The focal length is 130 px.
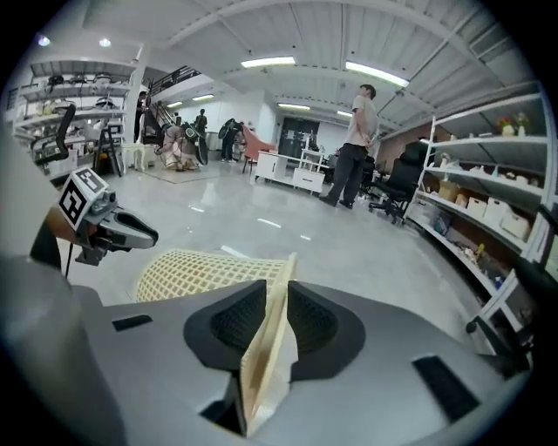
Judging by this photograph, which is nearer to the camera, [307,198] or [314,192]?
[307,198]

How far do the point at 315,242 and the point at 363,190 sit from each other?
3.610 metres

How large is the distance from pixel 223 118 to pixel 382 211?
19.644 ft

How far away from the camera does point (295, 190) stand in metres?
1.867

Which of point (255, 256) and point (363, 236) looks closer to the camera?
point (255, 256)

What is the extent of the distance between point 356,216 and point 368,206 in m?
1.055

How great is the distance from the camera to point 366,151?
4.063ft

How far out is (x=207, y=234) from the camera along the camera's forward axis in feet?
1.901

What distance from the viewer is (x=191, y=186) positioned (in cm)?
114.4

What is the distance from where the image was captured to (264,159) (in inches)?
70.52

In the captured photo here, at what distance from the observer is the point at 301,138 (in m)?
4.961

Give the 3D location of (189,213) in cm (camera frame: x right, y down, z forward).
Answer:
(-52.8, -2.4, 71.0)

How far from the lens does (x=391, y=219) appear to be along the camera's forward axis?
1.743 metres

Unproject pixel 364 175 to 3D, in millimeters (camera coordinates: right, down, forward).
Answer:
(2369, -1155, 3108)

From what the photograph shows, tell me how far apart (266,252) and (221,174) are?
5.782 feet

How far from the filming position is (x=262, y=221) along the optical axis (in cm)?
81.9

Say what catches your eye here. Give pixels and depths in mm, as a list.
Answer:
- person (354,149): 1232 mm

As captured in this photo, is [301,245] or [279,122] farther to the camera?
[279,122]
